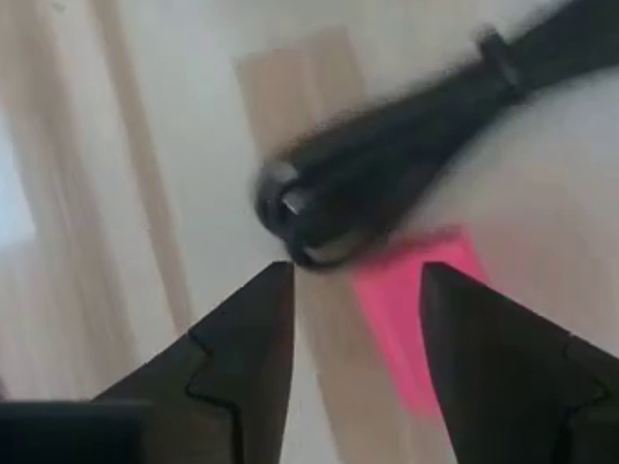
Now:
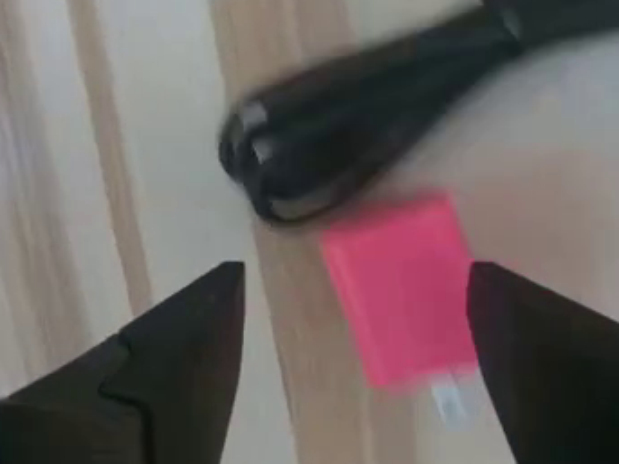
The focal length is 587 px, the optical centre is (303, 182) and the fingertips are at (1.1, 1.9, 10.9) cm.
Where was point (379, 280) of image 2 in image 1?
[409, 312]
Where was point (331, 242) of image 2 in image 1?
[362, 281]
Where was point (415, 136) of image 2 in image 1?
[433, 179]
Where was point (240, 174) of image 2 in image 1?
[277, 228]
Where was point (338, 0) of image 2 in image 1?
[351, 62]
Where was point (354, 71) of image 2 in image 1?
[372, 126]
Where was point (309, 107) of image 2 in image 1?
[334, 161]
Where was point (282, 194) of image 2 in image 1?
[316, 242]
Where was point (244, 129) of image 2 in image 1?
[277, 187]
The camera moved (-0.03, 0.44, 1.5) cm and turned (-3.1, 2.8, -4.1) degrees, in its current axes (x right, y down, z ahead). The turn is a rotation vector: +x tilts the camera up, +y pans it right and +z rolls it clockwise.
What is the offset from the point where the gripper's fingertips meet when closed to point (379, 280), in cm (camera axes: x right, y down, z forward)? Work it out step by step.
In image 1: (409, 312)
Lens distortion: small
Without the rotation = (409, 312) rotated by (3.1, -2.8, 4.1) degrees = (370, 284)
Shift in x = 370 - 379 = -9 px, too small to triangulate
Depth ~ 13.0 cm
Right of the camera = (x - centre x) * depth / focal length = (379 - 303) * 13.0 / 587 = 1.7 cm
Down from the camera = (y - centre y) * depth / focal length = (280 - 182) * 13.0 / 587 = 2.2 cm
Offset = (right, down, depth) - fingertips = (1.7, 2.2, 13.0) - (1.1, 1.9, 10.9) = (0.6, 0.3, 2.1) cm
Between the fingers? no
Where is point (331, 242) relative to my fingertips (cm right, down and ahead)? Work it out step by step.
In image 1: (362, 281)
Lens distortion: small
Without the rotation = (362, 281) rotated by (3.1, -2.8, 4.1) degrees = (327, 251)
Shift in y = 251 - 242 = 9 px, too small to triangulate
Depth ~ 13.4 cm
Right of the camera = (x - centre x) * depth / focal length = (331 - 303) * 13.4 / 587 = 0.6 cm
Down from the camera = (y - centre y) * depth / focal length = (242 - 182) * 13.4 / 587 = 1.4 cm
Offset = (right, down, depth) - fingertips = (0.6, 1.4, 13.4) - (1.1, 1.9, 10.9) = (-0.5, -0.5, 2.5) cm
Between the fingers? no
